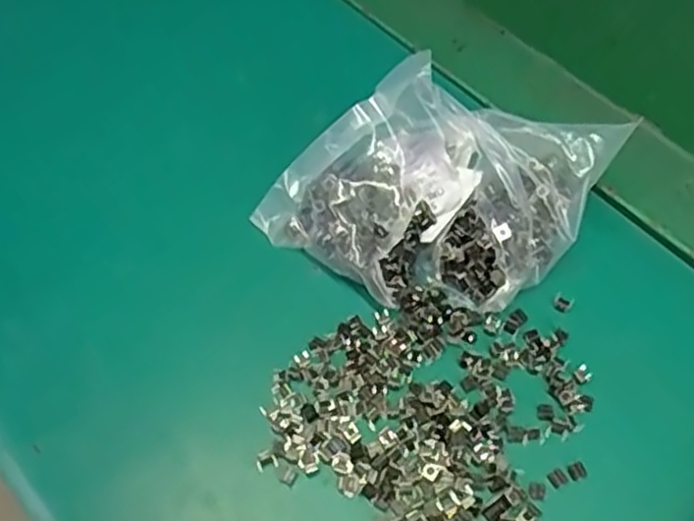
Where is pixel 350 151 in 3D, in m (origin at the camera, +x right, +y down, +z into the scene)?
(0.002, -0.052, 0.355)

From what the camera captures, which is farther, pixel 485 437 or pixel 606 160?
pixel 606 160

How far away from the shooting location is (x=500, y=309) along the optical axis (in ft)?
1.141

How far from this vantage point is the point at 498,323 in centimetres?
34.8

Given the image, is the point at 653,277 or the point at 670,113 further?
the point at 670,113

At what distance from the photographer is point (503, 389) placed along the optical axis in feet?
1.088

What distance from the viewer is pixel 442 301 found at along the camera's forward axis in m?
0.352

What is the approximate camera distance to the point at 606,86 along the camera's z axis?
43.7cm

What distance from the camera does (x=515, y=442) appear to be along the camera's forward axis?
1.053 feet

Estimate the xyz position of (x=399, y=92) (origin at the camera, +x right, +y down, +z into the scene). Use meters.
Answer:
(0.023, -0.074, 0.329)

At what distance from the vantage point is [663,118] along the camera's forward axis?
1.403 ft

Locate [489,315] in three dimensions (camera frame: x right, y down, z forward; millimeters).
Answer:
(66, 25, 348)

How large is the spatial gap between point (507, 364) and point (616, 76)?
0.674ft

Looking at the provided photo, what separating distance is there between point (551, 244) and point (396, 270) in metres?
0.076

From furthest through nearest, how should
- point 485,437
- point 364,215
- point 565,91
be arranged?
point 565,91 → point 364,215 → point 485,437

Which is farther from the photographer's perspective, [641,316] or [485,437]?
[641,316]

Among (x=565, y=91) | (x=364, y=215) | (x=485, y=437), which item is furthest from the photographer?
(x=565, y=91)

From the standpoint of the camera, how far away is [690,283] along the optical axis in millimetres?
359

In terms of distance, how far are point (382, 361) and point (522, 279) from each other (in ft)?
0.249

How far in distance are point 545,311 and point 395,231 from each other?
3.24 inches

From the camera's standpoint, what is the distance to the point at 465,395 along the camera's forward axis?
331mm

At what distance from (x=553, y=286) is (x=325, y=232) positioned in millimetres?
112

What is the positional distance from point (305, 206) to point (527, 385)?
13.5 centimetres
